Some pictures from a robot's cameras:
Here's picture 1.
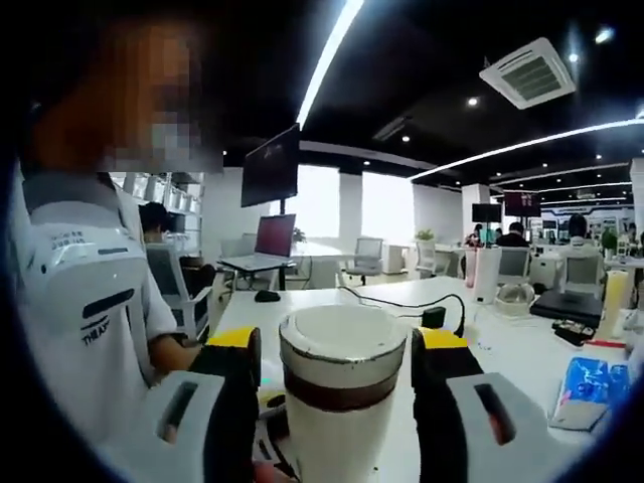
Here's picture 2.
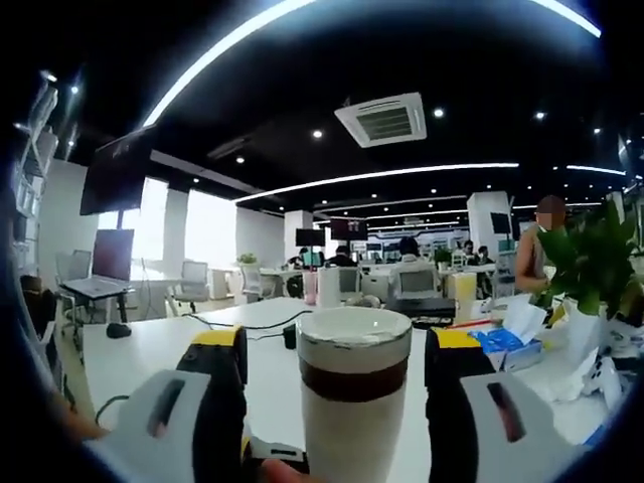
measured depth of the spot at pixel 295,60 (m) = 1.67
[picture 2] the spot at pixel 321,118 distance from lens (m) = 2.74
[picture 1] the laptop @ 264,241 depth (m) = 1.18
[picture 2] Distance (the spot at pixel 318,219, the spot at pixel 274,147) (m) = 2.95
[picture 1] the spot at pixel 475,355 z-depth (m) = 0.34
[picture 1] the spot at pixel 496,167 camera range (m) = 4.07
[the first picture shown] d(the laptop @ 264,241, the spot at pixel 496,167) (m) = 5.71
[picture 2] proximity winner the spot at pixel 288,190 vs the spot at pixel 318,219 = spot at pixel 288,190
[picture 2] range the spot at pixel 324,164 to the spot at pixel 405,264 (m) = 2.89
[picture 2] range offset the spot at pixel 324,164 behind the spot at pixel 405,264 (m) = 2.11
